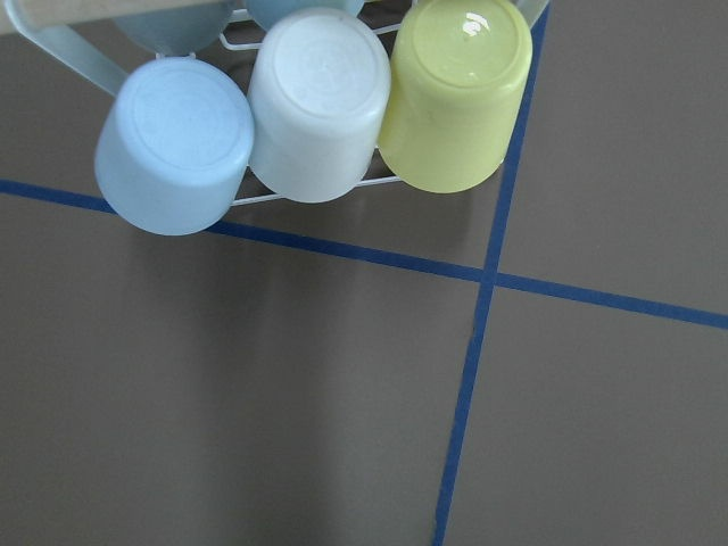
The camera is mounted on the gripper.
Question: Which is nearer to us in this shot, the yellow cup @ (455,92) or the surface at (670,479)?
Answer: The yellow cup @ (455,92).

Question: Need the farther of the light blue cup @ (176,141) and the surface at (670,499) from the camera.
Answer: The surface at (670,499).

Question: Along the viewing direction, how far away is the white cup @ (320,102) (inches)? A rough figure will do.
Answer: About 9 inches.

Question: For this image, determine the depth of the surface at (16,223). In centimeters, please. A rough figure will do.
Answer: About 38 centimeters.

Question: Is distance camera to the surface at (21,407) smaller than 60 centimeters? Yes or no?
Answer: Yes.

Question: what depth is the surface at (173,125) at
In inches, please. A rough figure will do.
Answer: About 9 inches.

